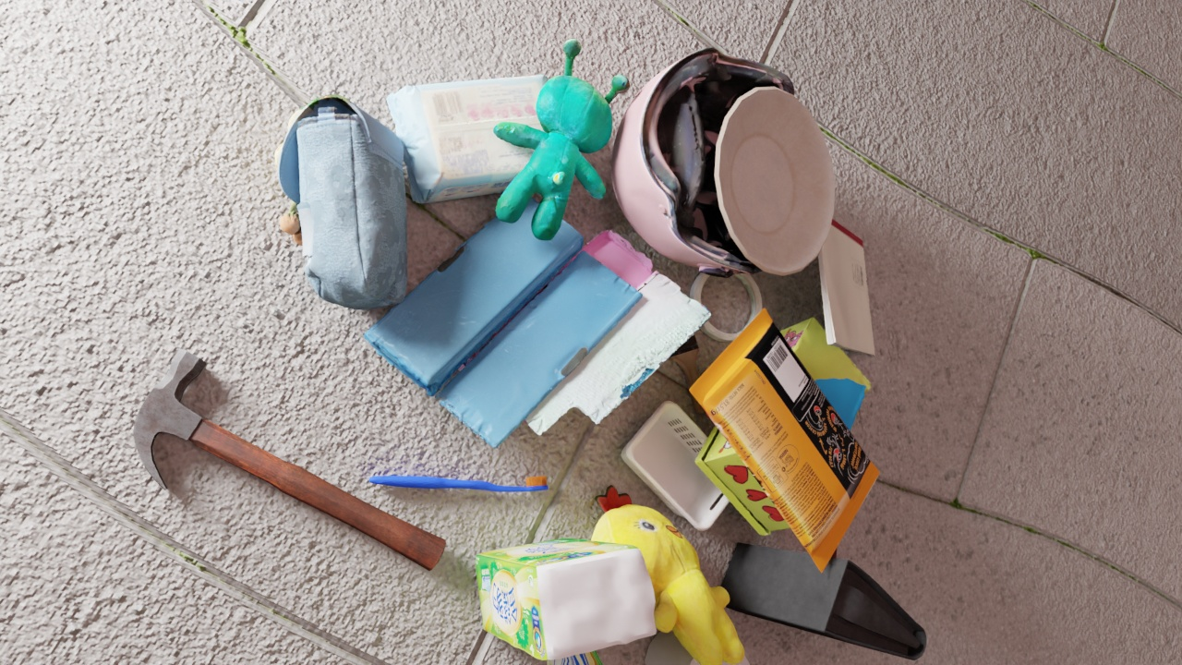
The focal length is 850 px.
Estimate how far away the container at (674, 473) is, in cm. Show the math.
Edges: (642, 425), (724, 510)
Actual span across the view ≈ 12.8 cm
Apparent span = √((724 − 642)² + (510 − 425)²) = 118 px
Distance from the camera = focal length × actual span ÷ apparent span = 850 × 12.8 ÷ 118 = 92.2 cm
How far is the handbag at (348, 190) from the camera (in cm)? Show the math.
Edges: (338, 97), (351, 309)
Actual span across the view ≈ 19.8 cm
Apparent span = √((351 − 338)² + (309 − 97)²) = 212 px
Distance from the camera = focal length × actual span ÷ apparent span = 850 × 19.8 ÷ 212 = 79.4 cm
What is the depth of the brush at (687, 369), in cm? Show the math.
Edges: (693, 334), (700, 417)
Actual span across the view ≈ 9.5 cm
Apparent span = √((700 − 693)² + (417 − 334)²) = 83 px
Distance from the camera = focal length × actual span ÷ apparent span = 850 × 9.5 ÷ 83 = 97.3 cm
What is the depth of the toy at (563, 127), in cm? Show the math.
Edges: (575, 40), (538, 239)
Actual span across the view ≈ 20.0 cm
Apparent span = √((575 − 538)² + (239 − 40)²) = 202 px
Distance from the camera = focal length × actual span ÷ apparent span = 850 × 20.0 ÷ 202 = 84.2 cm
